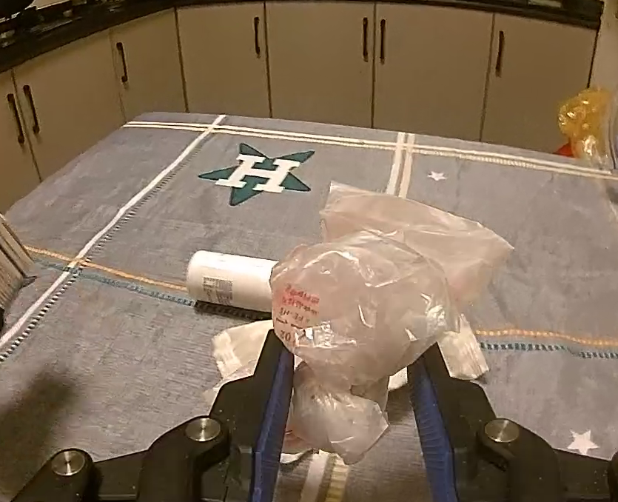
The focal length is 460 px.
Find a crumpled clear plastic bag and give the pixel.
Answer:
(363, 306)

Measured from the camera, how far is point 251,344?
0.22m

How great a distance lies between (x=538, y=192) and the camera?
1.192 feet

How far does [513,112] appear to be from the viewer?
1.29 m

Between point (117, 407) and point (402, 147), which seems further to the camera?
point (402, 147)

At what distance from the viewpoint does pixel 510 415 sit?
19.9 cm

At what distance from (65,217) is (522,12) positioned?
131.4cm

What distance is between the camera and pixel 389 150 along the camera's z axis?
16.90 inches

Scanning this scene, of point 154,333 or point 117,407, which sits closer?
point 117,407

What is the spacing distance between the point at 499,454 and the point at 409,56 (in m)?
1.41

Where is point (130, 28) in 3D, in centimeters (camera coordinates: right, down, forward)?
(-57.9, -68.8, 123.3)

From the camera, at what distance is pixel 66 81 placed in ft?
3.43

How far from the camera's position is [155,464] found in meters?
0.07

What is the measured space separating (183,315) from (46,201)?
0.22 m

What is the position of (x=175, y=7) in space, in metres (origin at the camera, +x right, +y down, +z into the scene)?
(-0.491, -0.853, 1.397)

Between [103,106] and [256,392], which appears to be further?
[103,106]

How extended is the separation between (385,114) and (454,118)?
23.1 centimetres

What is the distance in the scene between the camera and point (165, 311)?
10.54 inches
